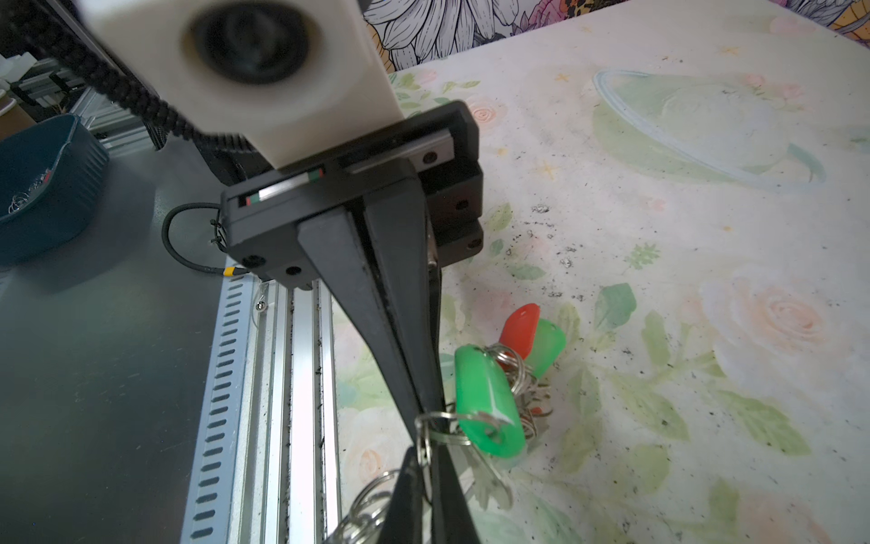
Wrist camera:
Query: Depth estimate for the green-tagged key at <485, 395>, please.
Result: around 10cm
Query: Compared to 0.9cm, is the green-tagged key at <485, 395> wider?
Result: yes
